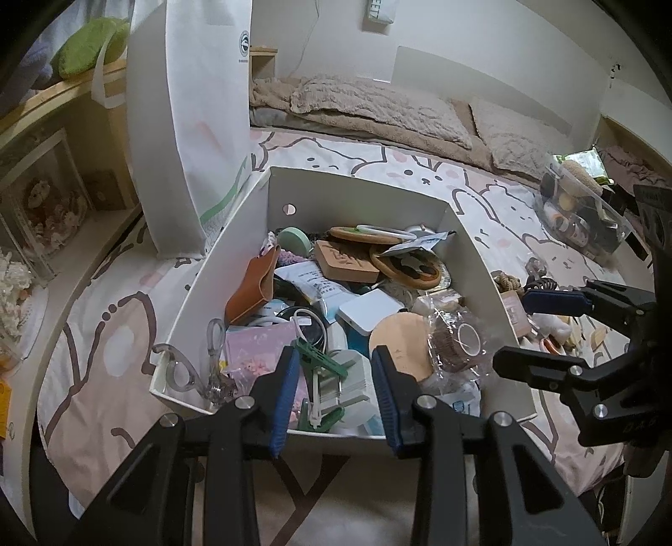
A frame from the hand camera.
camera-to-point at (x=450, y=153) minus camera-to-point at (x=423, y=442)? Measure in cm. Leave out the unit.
70.5

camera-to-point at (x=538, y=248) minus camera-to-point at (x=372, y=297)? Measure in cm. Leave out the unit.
23.0

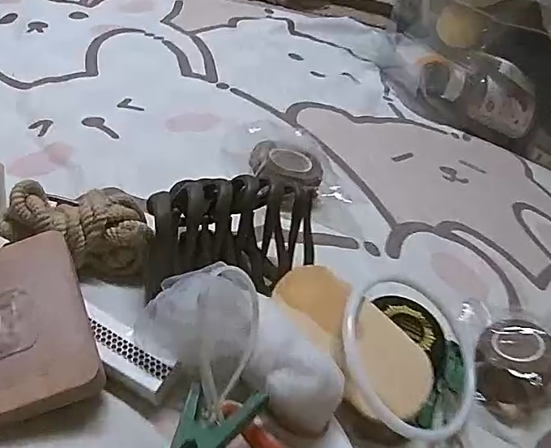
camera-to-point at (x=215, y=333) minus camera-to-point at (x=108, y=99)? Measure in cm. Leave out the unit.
-20.3

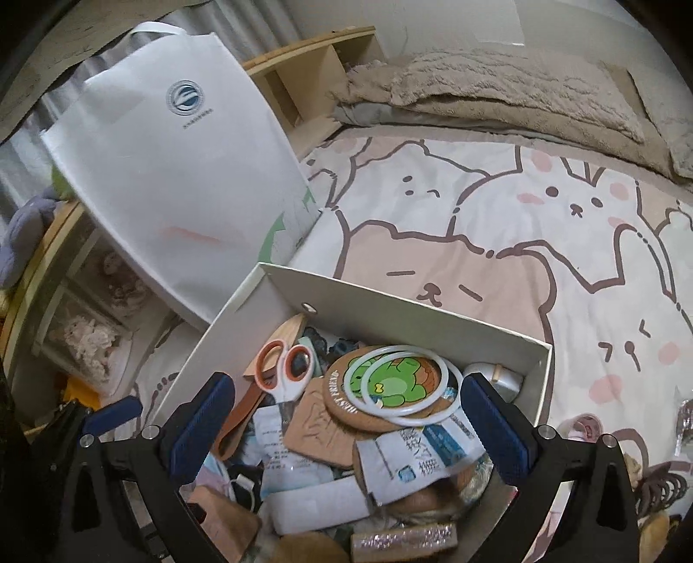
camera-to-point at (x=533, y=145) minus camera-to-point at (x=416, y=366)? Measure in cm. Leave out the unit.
18.9

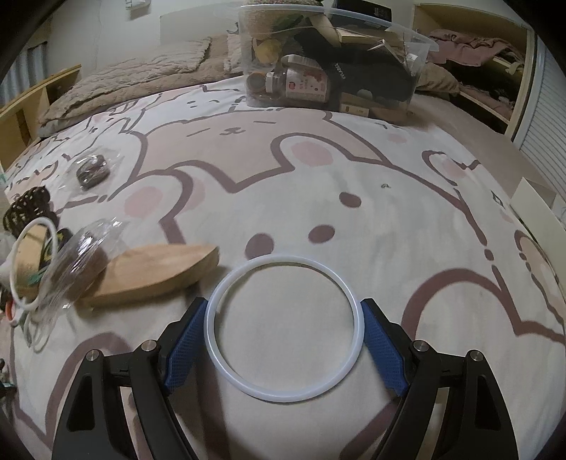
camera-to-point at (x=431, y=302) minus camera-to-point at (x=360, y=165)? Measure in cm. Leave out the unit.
-9.9

